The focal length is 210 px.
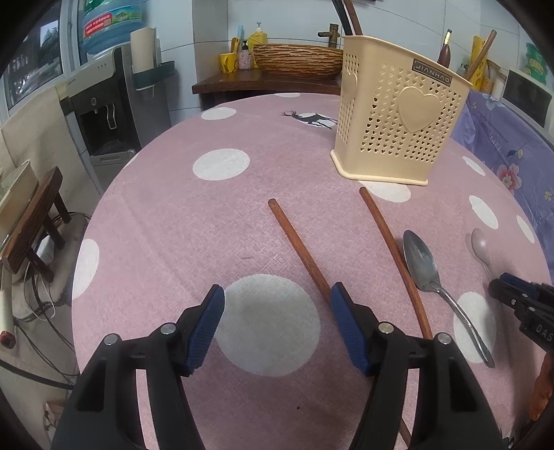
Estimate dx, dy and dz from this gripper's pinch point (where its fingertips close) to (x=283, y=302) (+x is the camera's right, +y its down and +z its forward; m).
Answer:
(0.004, 0.011, 0.004)

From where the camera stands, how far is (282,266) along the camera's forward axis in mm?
152

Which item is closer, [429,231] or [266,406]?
[266,406]

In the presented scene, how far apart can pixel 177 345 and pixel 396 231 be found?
19.0 centimetres

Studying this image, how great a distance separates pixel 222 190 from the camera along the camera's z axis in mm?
204

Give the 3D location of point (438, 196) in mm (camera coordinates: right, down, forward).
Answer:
(210, -47, 215)

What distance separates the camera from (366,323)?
7.6 centimetres

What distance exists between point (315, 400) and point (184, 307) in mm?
103

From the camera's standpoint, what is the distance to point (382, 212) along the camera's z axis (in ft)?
0.626

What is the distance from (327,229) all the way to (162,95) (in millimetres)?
917

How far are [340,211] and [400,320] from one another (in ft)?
0.356

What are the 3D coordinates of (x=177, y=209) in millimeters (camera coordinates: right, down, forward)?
(-96, -22, 187)

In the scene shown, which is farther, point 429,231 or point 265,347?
point 429,231

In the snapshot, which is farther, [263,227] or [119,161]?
[119,161]

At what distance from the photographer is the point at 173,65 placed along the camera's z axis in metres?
0.542

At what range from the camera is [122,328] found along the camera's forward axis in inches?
4.43

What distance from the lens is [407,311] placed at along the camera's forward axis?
0.127m

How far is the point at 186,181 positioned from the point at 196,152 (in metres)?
0.067

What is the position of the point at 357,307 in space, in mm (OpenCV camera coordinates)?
(36, 34, 86)

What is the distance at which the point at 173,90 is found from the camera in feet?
2.219

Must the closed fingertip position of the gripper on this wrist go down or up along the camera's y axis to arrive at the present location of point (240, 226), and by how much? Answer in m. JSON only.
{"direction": "up", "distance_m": 0.040}

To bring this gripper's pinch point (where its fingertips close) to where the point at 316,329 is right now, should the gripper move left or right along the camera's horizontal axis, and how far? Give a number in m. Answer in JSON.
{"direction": "right", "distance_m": 0.025}

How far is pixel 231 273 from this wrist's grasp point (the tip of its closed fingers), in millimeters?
37

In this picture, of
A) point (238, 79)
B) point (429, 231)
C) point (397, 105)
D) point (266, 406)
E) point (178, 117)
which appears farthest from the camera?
point (178, 117)

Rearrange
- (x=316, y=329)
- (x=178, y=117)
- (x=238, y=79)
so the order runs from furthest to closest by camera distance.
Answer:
(x=178, y=117) > (x=238, y=79) > (x=316, y=329)

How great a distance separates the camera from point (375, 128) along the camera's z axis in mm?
173

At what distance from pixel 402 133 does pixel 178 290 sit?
0.247m
